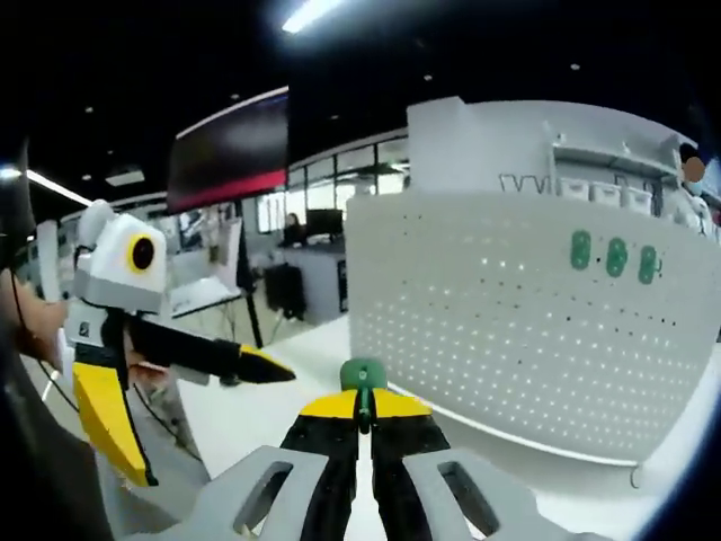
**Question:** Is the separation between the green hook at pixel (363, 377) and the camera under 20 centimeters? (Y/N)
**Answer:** Y.

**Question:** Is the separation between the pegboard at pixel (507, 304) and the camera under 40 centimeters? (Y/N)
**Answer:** Y.

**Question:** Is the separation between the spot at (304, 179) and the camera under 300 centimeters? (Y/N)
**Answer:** N.

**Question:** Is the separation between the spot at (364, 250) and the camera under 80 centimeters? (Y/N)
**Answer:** Y.

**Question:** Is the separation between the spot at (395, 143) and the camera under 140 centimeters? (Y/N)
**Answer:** N.

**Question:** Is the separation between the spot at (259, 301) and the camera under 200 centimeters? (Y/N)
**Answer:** N.

